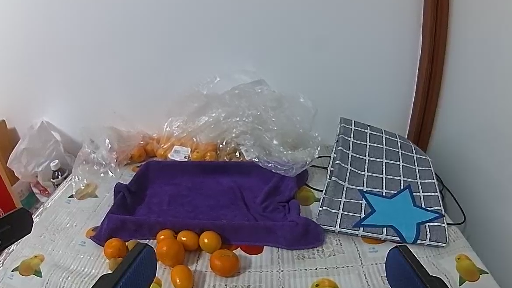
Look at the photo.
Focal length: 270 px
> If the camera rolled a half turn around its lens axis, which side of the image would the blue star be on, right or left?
left
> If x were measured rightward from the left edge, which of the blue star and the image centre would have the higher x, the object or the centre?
the object
